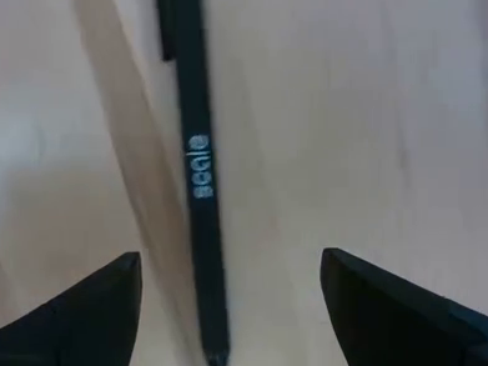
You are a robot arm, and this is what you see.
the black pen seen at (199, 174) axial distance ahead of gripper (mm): 19
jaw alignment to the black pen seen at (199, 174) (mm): left: 8 / up: 21
